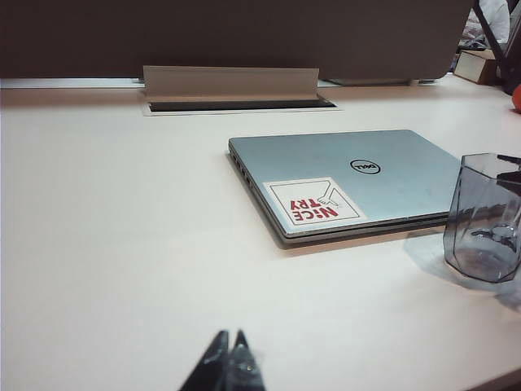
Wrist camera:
the laptop seen at (328, 185) sideways distance from gripper (inches; positive means right): 3
fingertip-to-cup seen at (482, 246) lateral offset (inches; count right as positive): 8
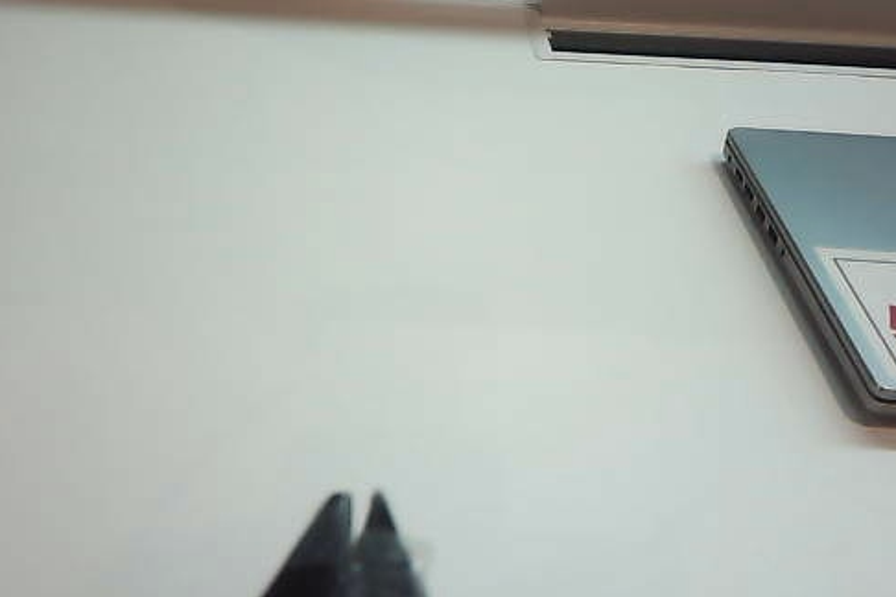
the laptop seen at (889, 233) sideways distance from gripper (inches; use signs: + is right): 9
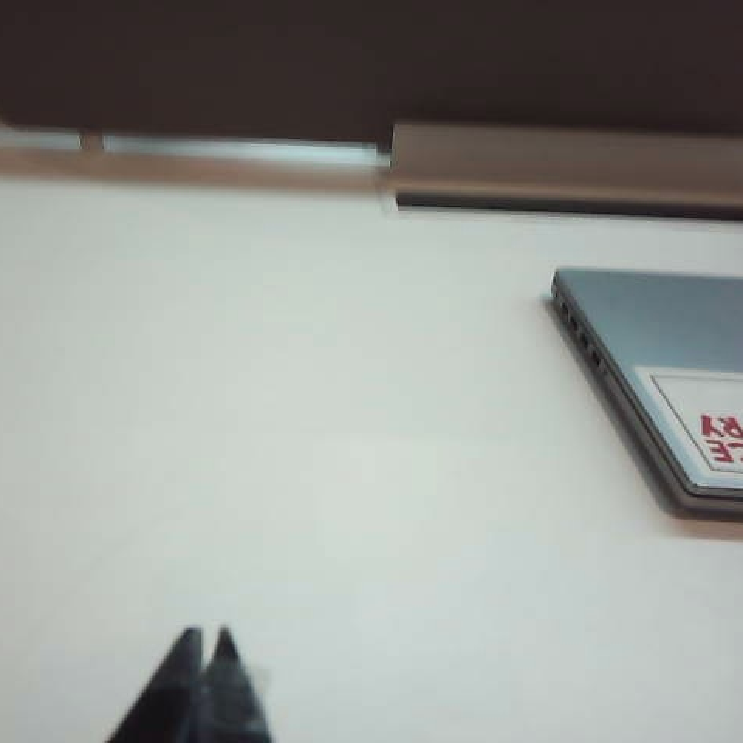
the laptop seen at (671, 339) sideways distance from gripper (inches; use signs: + is right): 9
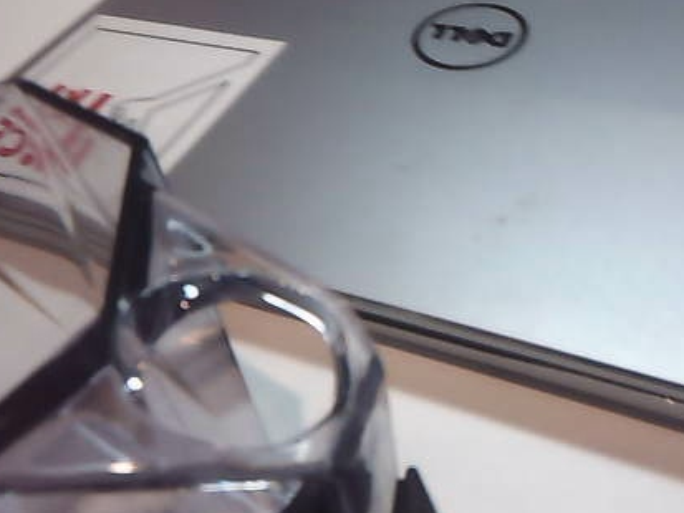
the laptop seen at (615, 151) sideways distance from gripper (inches; use signs: + is right): 2
